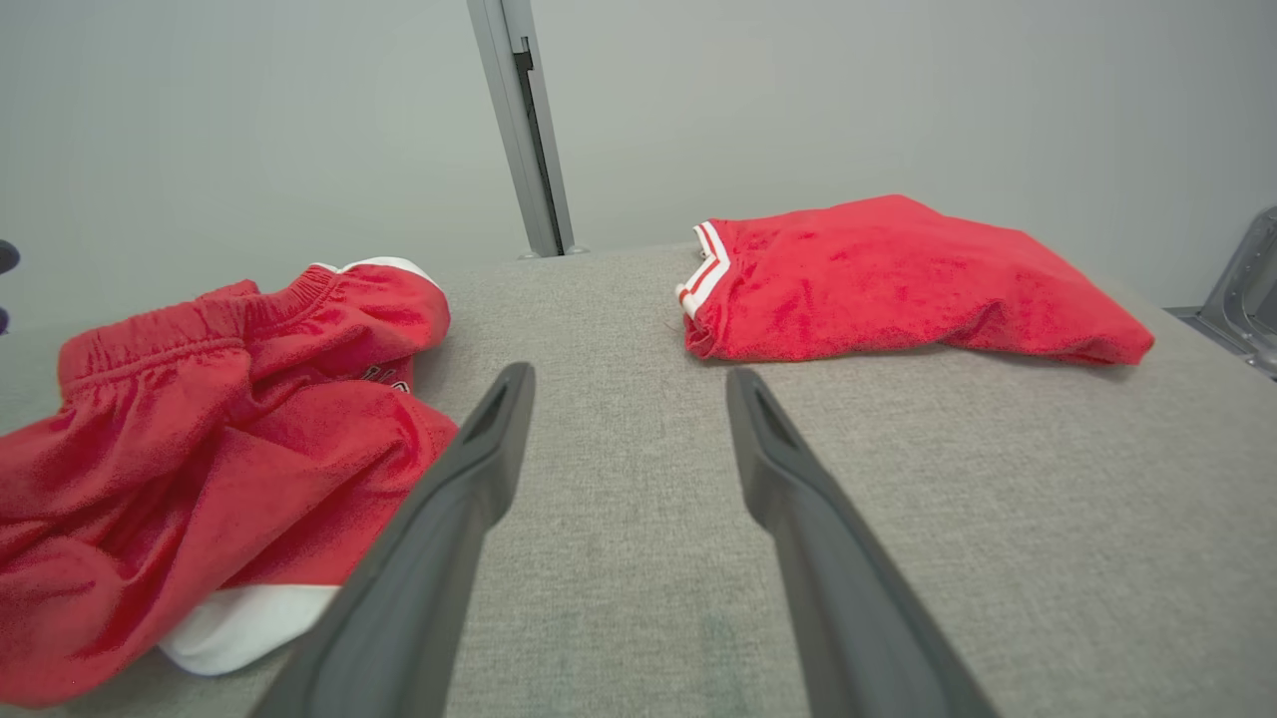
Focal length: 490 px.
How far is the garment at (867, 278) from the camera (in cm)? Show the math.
True span: about 20.4 cm
Endpoints: (691, 277), (1088, 280)
Span in the image = sqrt((1088 - 691)^2 + (280 - 277)^2) = 397 px
Depth = focal length * true span / span in the image = 490 * 20.4 / 397 = 25.2 cm
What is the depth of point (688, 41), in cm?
54.9
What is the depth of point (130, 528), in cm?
14.3
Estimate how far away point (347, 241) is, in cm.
69.0
